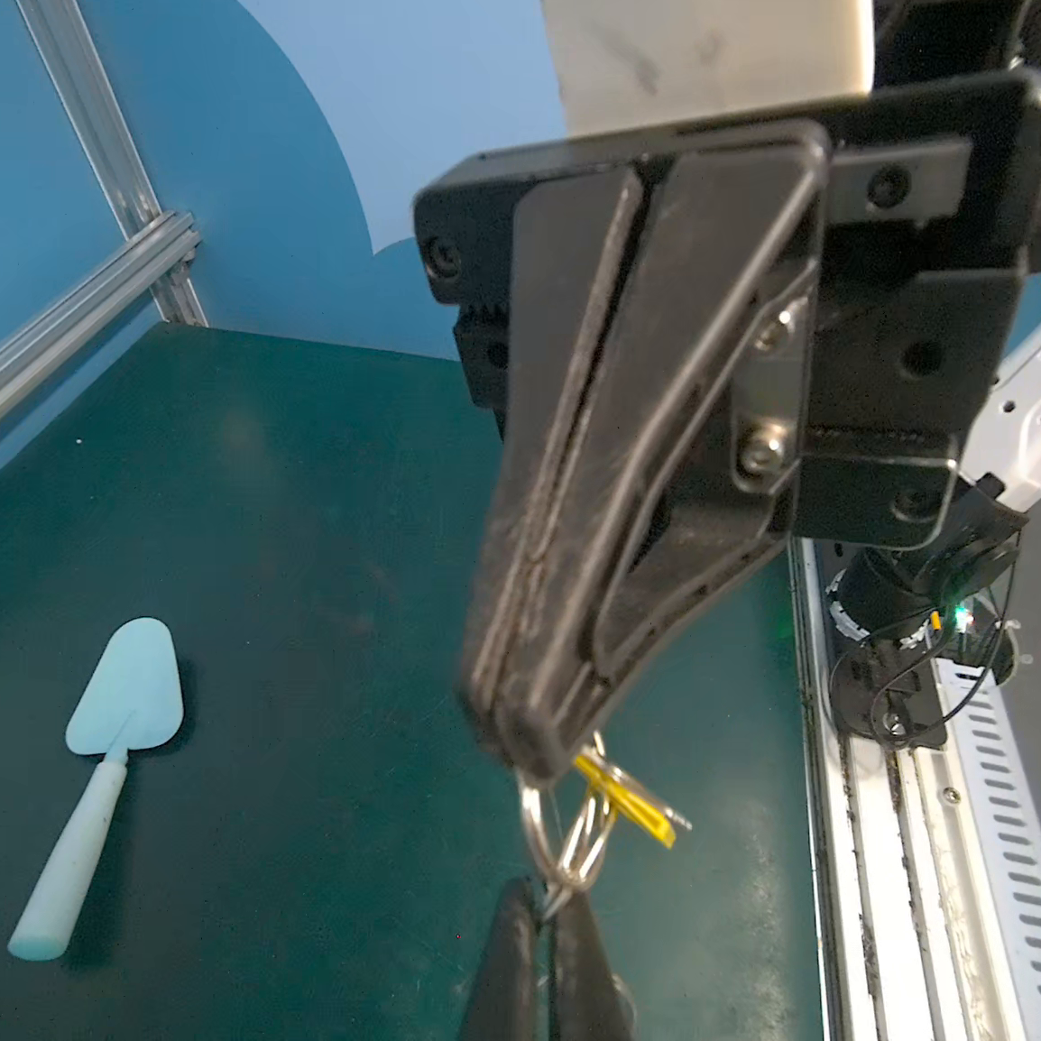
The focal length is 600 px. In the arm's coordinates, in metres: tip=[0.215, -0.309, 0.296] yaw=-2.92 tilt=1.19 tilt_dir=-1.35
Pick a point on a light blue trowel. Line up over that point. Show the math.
Light blue trowel: at (113, 737)
Spot straight below the gripper: below the picture
Error right in the picture ≈ -0.271 m
Error up in the picture ≈ 0.166 m
Picture right, in the arm's axes = (cos(yaw), sin(yaw)) = (cos(-2.92), sin(-2.92)) = (-0.976, -0.220)
Picture up, in the arm's axes = (-sin(yaw), cos(yaw)) = (0.220, -0.976)
Move = error right * picture right + error up * picture up = -0.271 * (-0.976, -0.220) + 0.166 * (0.220, -0.976) = (0.301, -0.102) m
Goal = tip + move = (0.215, -0.309) + (0.301, -0.102) = (0.516, -0.411) m
Length of the move = sqrt(0.301^2 + (-0.102)^2) = 0.318 m
Lined up already (within 0.02 m)? 0.318 >= 0.02, so no
